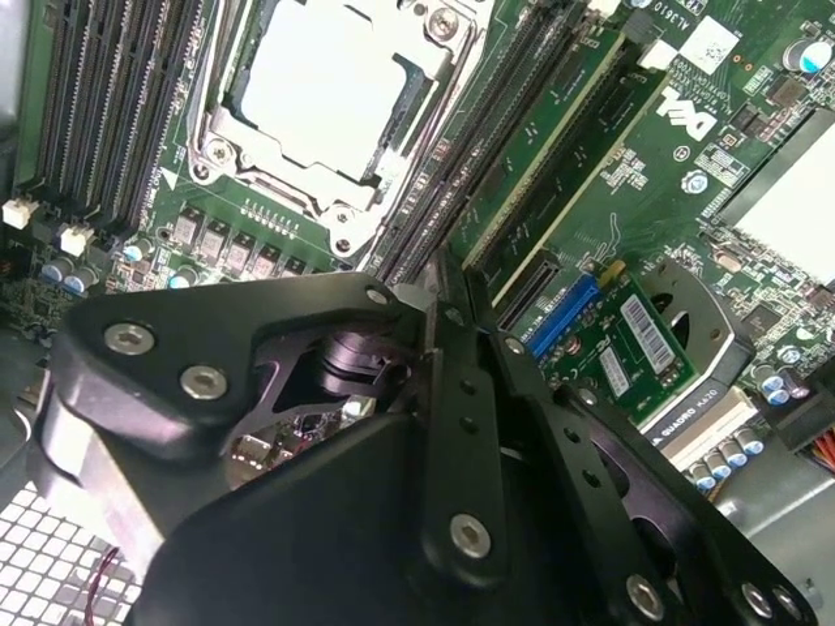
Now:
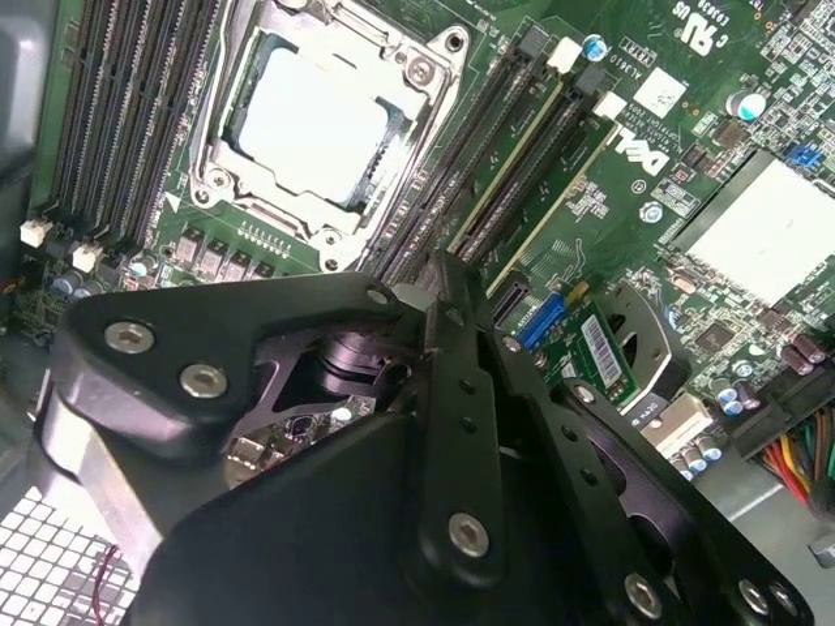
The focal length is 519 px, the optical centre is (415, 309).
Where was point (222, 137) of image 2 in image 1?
[222, 104]
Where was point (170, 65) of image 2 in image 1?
[164, 23]
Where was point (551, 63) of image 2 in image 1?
[591, 8]
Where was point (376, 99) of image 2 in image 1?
[393, 57]
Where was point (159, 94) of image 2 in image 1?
[153, 56]
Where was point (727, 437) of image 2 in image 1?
[770, 429]
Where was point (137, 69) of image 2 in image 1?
[127, 28]
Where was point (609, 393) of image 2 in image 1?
[661, 379]
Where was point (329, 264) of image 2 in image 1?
[340, 244]
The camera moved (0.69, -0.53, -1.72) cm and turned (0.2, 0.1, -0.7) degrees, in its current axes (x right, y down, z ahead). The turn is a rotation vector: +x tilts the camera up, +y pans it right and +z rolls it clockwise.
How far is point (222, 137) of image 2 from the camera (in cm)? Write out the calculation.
Match in image 1: (222, 104)
Lens distortion: small
With the camera's turn undone = (222, 104) rotated by (-0.2, -0.1, 0.7) degrees = (224, 104)
Shift in y = 104 − 137 = -33 px
Pixels from centre = 104 − 309 = -205 px
Depth = (focal length × move down − pixels from centre × move ahead) ÷ shift = (519 × (-0.53) − (-205) × (-1.72)) ÷ (-33) = (-275.07 − 352.6) ÷ (-33) = -627.67 ÷ (-33) = 19.0 cm
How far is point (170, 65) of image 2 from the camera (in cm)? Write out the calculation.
Match in image 1: (164, 23)
Lens distortion: small
With the camera's turn undone = (164, 23) rotated by (-0.2, -0.1, 0.7) degrees = (167, 22)
Shift in y = 22 − 65 = -43 px
Pixels from centre = 22 − 309 = -287 px
Depth = (focal length × move down − pixels from centre × move ahead) ÷ shift = (519 × (-0.53) − (-287) × (-1.72)) ÷ (-43) = (-275.07 − 493.64) ÷ (-43) = -768.71 ÷ (-43) = 17.9 cm
